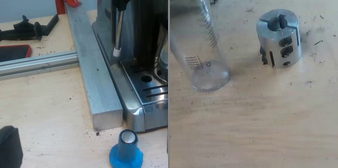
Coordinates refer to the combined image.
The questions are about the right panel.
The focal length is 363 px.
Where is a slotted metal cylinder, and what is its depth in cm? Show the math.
Pixel: (279, 38)
Endpoints: (275, 9), (283, 67)
Size in pixels = sqrt((283 - 275)^2 + (67 - 9)^2) = 59 px
Physical size ≈ 5.5 cm
Distance = focal length * physical size / size in pixels = 363 * 5.5 / 59 = 33.8 cm
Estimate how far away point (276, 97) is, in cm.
34.4
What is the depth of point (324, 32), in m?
0.381
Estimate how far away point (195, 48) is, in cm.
30.5
